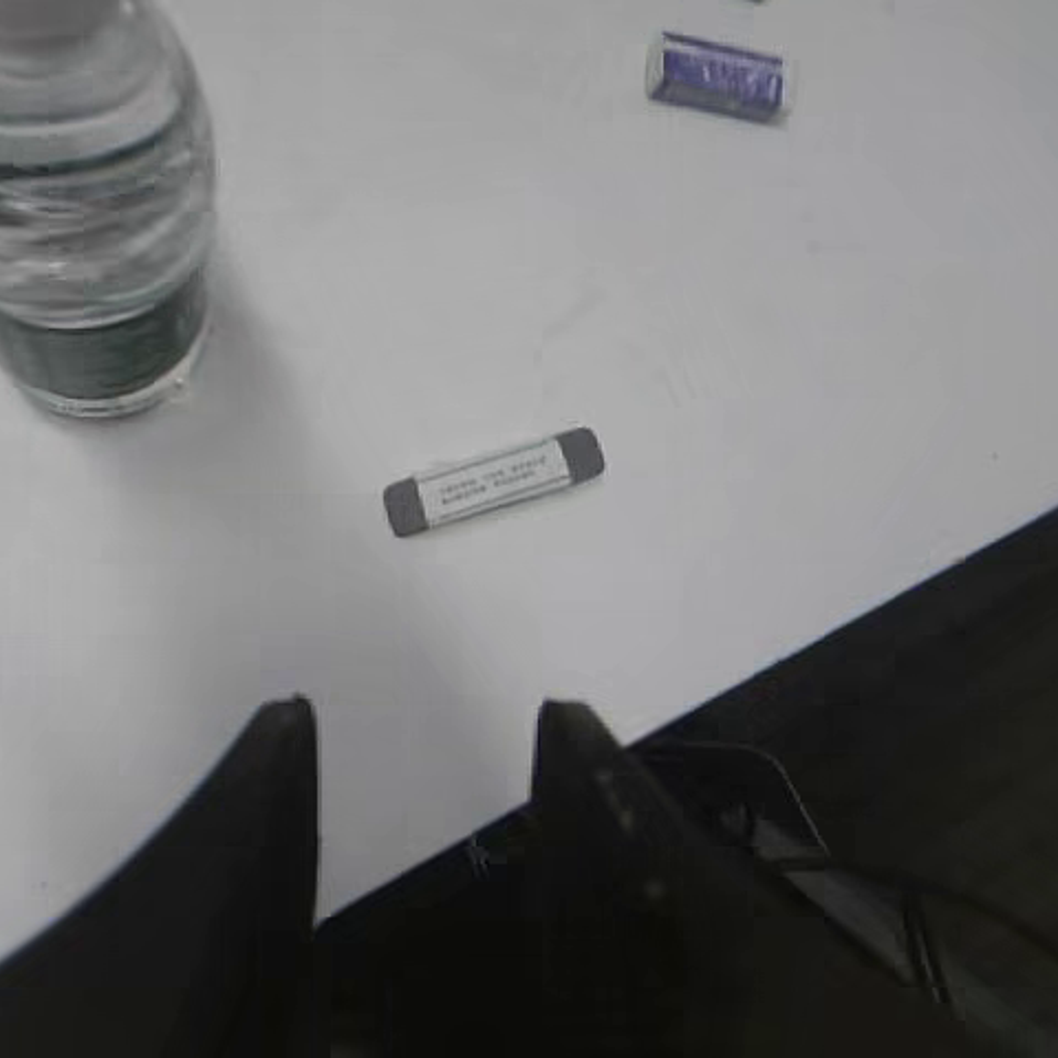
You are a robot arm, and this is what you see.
Does a rightward nudge carry the bottle at <56, 122> toward the centre or away from the centre of the image?
toward the centre
If the robot must leave behind whichever item appears nearer the top of the photo, which of the bottle at <56, 122> or the eraser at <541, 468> does it take?
the eraser
Suppose someone stood far beyond both objects, looking straight back toward the camera. Which would be nearer to them, the bottle at <56, 122> or the eraser?
the eraser
If the camera's near clipping plane were pushed steadily outward, which of the bottle at <56, 122> or the eraser would get clipped first?
the bottle
To line the eraser up horizontally with the bottle at <56, 122> in the image, which way should it not slide, right or left?
right
If y grows downward from the top of the photo, does the eraser have a bigger y than the bottle at <56, 122>?
yes
